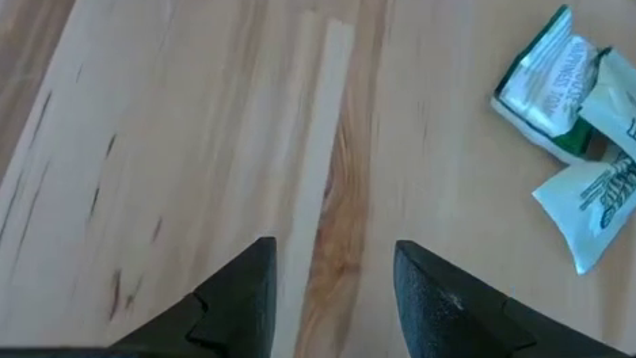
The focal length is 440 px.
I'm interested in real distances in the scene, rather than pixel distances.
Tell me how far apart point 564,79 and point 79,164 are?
16.7 centimetres

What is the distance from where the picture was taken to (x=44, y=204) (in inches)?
4.50

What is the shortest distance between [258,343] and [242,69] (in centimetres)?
8.8

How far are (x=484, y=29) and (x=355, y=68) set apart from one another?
5.6cm

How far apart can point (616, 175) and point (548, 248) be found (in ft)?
0.117

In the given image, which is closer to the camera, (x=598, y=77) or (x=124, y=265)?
(x=124, y=265)

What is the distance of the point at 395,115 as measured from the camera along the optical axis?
0.487 feet

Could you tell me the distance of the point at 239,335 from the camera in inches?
2.60

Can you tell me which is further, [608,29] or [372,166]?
[608,29]

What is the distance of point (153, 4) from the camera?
0.447 feet

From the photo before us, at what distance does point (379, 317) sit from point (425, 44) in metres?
0.096

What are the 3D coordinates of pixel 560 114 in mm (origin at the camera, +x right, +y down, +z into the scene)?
(87, -23, 161)

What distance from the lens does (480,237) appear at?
145mm

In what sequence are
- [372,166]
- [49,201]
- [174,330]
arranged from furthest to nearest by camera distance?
[372,166] → [49,201] → [174,330]

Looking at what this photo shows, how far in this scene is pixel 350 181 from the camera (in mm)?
138

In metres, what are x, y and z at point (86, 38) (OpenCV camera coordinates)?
(-0.069, -0.042, 0.128)

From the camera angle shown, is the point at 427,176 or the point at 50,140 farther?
the point at 427,176

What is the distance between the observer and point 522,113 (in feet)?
0.522

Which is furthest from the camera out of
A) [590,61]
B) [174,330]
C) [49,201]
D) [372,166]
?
[590,61]

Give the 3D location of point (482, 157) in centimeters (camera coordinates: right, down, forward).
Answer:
(5.6, -0.7, 15.3)

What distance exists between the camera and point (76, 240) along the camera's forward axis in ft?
0.374

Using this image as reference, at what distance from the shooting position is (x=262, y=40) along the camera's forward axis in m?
0.143
